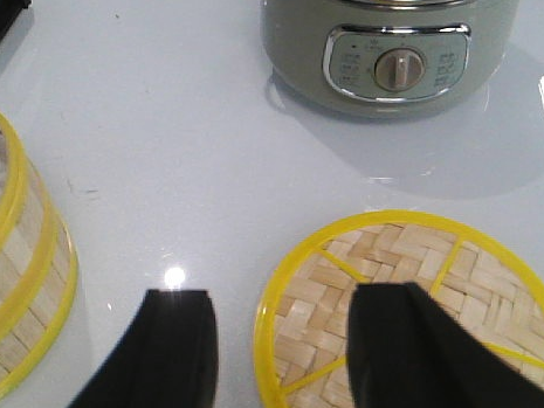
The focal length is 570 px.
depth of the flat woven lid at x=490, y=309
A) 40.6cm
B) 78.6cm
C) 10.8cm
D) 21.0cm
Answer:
A)
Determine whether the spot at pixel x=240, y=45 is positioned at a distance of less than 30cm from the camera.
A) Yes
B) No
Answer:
B)
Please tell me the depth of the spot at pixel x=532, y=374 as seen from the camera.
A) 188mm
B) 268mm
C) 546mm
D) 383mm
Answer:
D)
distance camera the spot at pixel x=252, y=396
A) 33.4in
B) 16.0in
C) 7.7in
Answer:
B)
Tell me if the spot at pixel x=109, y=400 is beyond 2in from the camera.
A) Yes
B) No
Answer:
A)
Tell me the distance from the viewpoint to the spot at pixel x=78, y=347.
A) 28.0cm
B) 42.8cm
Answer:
B)
